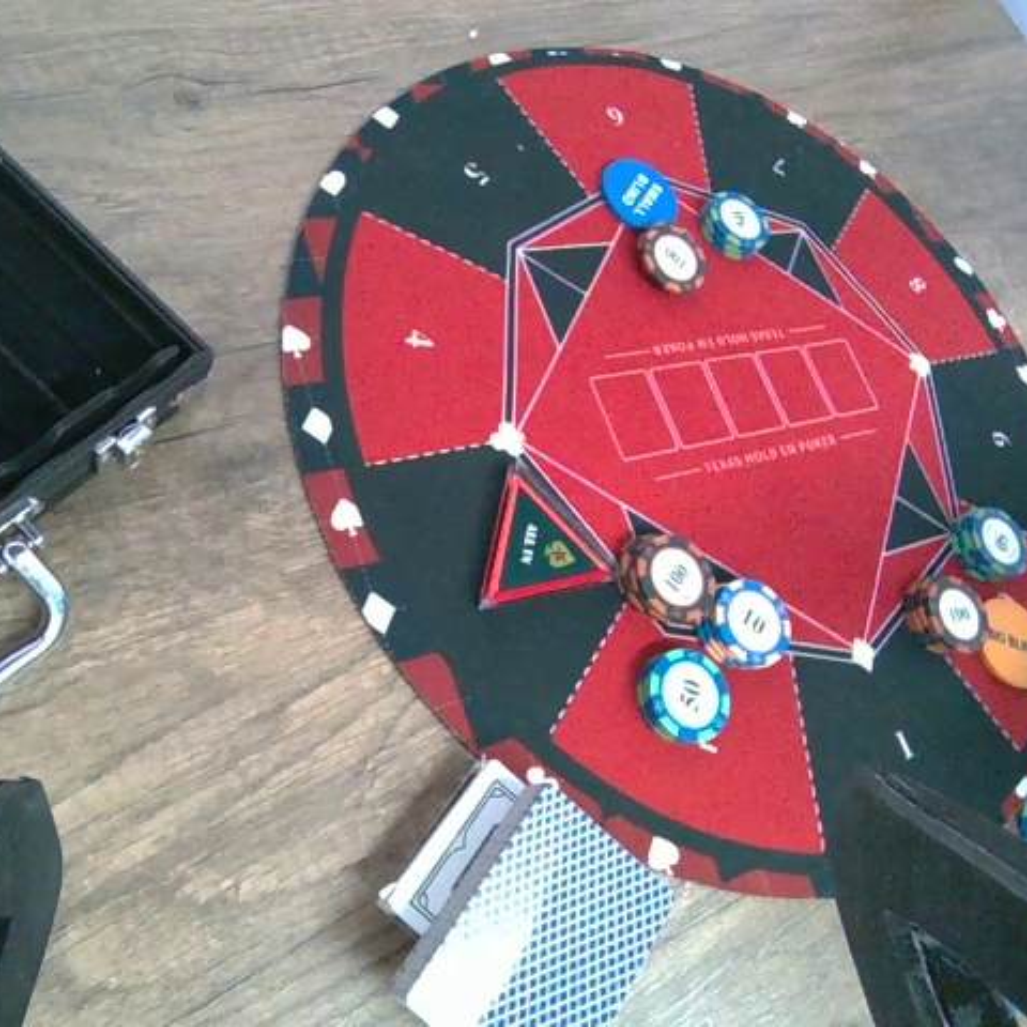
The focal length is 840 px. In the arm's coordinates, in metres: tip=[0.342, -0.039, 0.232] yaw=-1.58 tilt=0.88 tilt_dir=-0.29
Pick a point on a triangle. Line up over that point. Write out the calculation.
Triangle: pixel (546, 555)
Where the gripper would land: (241, 860)
Gap right in the picture ≈ 0.121 m
Gap up in the picture ≈ 0.123 m
Picture right, in the arm's axes = (cos(yaw), sin(yaw)) = (cos(-1.58), sin(-1.58)) = (-0.009, -1.000)
Picture up, in the arm's axes = (-sin(yaw), cos(yaw)) = (1.000, -0.009)
Move = gap right × picture right + gap up × picture up = 0.121 × (-0.009, -1.000) + 0.123 × (1.000, -0.009) = (0.122, -0.122) m
Target = tip + move = (0.342, -0.039) + (0.122, -0.122) = (0.464, -0.161) m
Length of the move = √(0.122² + (-0.122)²) = 0.173 m
Lined up to begin with (within 0.02 m)? 0.173 ≥ 0.02, so no
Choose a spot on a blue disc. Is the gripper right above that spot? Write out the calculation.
Blue disc: pixel (636, 191)
Where the gripper would land: (241, 860)
Gap right in the picture ≈ 0.190 m
Gap up in the picture ≈ 0.348 m
Picture right, in the arm's axes = (cos(yaw), sin(yaw)) = (cos(-1.58), sin(-1.58)) = (-0.009, -1.000)
Picture up, in the arm's axes = (-sin(yaw), cos(yaw)) = (1.000, -0.009)
Move = gap right × picture right + gap up × picture up = 0.190 × (-0.009, -1.000) + 0.348 × (1.000, -0.009) = (0.346, -0.193) m
Target = tip + move = (0.342, -0.039) + (0.346, -0.193) = (0.688, -0.232) m
Length of the move = √(0.346² + (-0.193)²) = 0.396 m
Lined up (within 0.02 m)? 0.396 ≥ 0.02, so no
